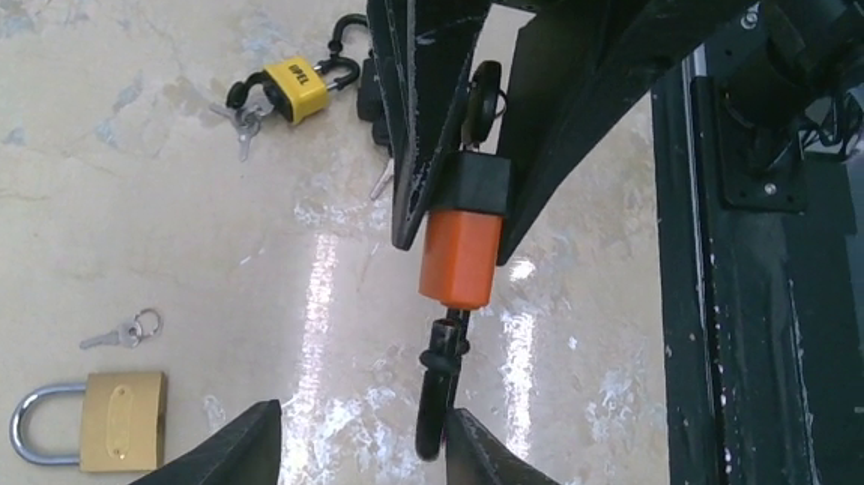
the padlock near x=123, y=403 longest visible dimension	4.1 inches
width across the padlock near x=123, y=403	2.4 inches
the small key near x=377, y=188 z-depth	18.3 inches
dist the padlock near x=123, y=403 to the small key near x=377, y=188	9.6 inches
